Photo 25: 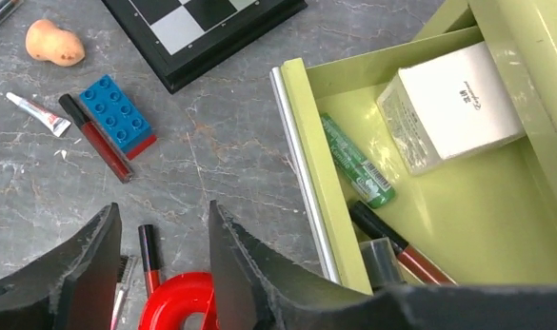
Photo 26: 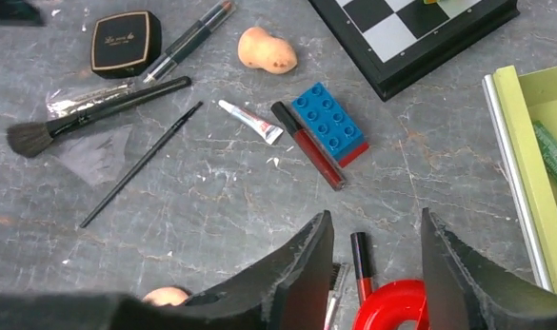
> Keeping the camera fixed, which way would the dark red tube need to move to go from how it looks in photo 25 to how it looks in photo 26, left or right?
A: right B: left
A
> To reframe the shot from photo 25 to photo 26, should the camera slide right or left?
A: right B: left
B
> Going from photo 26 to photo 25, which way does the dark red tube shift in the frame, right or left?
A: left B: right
A
